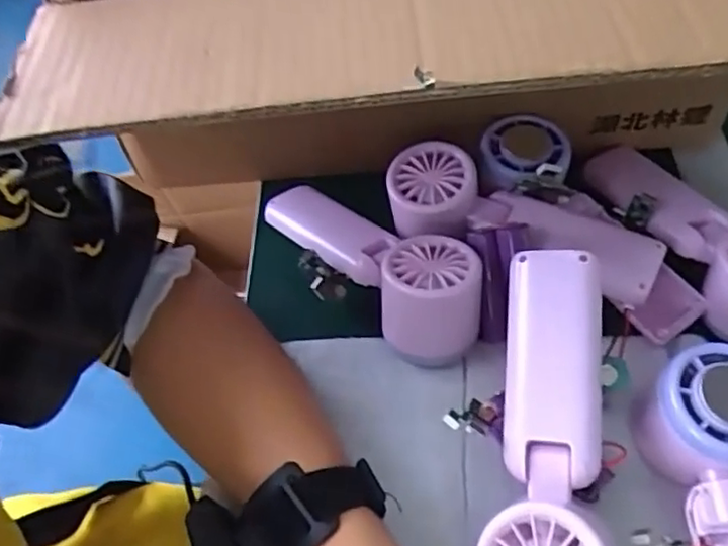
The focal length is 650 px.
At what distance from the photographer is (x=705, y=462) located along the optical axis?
0.298 meters

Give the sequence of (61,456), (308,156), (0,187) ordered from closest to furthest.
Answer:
1. (0,187)
2. (308,156)
3. (61,456)

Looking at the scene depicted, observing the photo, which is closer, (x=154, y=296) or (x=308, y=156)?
(x=154, y=296)

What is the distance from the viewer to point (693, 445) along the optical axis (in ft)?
0.975

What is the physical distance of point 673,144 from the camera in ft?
1.506

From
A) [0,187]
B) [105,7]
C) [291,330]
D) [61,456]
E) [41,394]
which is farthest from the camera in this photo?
[61,456]

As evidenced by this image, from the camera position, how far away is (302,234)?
1.395 feet

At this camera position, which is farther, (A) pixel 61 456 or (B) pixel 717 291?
(A) pixel 61 456

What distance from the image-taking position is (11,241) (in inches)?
10.51

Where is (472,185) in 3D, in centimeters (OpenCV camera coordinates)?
(6.5, -5.3, 39.1)

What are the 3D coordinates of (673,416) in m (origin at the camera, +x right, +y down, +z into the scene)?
(0.145, 0.067, 0.302)

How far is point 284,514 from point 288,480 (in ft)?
0.046

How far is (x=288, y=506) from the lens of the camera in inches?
10.84

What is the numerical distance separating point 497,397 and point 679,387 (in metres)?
0.090

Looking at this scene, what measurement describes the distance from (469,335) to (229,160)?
20.6cm

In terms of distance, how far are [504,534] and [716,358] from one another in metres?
0.134

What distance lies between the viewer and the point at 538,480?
0.288 m

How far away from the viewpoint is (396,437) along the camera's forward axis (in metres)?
0.358

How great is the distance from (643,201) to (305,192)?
0.218m

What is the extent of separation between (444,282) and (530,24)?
13.7 cm

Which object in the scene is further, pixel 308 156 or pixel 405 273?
pixel 308 156

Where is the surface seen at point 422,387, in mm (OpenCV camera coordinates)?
(33, 65, 369)

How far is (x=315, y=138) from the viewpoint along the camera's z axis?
41.9cm
